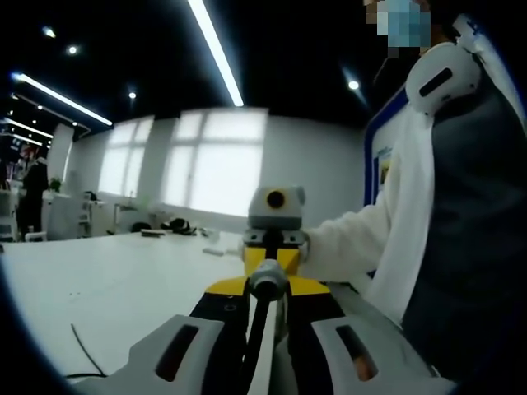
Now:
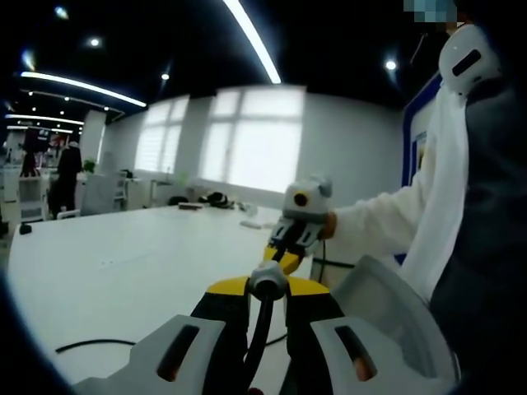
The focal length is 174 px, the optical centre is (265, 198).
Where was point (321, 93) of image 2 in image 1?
[283, 115]
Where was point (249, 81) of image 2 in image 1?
[212, 103]
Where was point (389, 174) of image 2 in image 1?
[352, 195]
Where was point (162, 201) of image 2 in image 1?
[125, 227]
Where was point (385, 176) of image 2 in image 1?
[347, 193]
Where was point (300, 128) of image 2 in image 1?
[261, 151]
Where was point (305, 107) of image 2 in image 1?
[267, 130]
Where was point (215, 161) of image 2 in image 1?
[177, 186]
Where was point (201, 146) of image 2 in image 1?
[163, 170]
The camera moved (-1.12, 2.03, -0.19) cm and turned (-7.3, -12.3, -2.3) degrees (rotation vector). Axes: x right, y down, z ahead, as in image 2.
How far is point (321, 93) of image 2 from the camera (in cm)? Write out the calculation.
In image 1: (283, 115)
Lens distortion: too large to triangulate
Estimated depth ≈ 226.0 cm
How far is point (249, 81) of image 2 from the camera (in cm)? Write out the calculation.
In image 1: (212, 103)
Lens distortion: too large to triangulate
Estimated depth ≈ 255.4 cm
